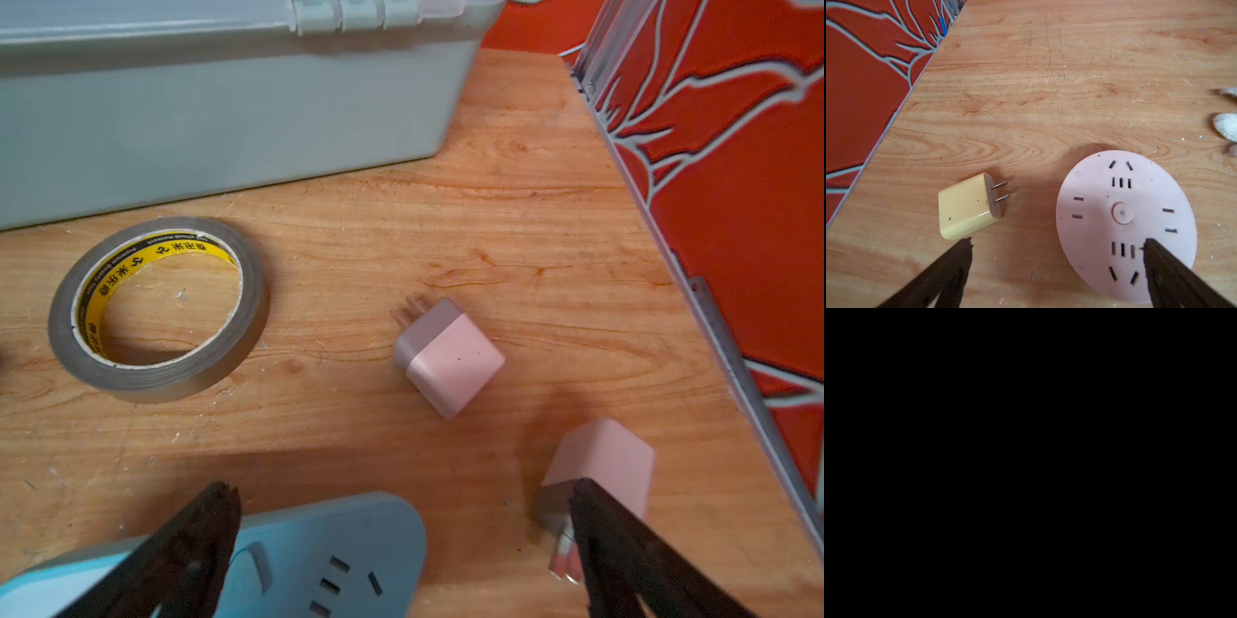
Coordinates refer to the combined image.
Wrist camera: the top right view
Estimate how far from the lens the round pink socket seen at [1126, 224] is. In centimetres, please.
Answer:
~11.8 cm
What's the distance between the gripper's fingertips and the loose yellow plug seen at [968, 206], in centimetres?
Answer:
~9.0 cm
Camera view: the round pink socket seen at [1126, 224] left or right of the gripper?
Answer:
Right
